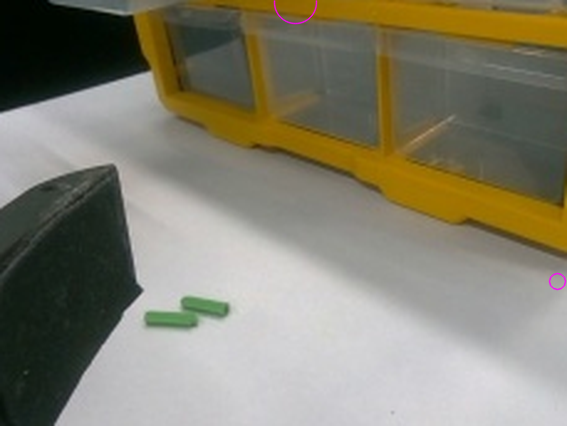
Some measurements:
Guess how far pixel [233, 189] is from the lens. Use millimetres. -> 381
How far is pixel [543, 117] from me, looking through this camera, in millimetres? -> 248
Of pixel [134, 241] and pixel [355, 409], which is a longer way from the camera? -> pixel [134, 241]
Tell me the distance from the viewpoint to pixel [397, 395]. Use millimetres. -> 210
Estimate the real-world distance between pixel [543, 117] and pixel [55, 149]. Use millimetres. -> 397
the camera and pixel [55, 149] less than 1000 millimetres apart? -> Yes.
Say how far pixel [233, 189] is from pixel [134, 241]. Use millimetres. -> 76
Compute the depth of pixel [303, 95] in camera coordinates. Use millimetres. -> 380
